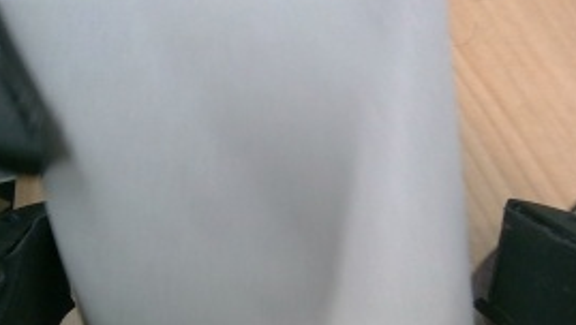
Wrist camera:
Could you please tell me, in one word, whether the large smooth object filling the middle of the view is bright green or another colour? Grey
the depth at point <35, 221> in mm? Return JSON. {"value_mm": 75}
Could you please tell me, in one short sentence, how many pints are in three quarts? There are six pints in three quarts.
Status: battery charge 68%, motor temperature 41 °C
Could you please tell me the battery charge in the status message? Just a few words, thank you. 68% battery charge
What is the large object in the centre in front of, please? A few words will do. A light wooden surface
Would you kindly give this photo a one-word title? Close-up
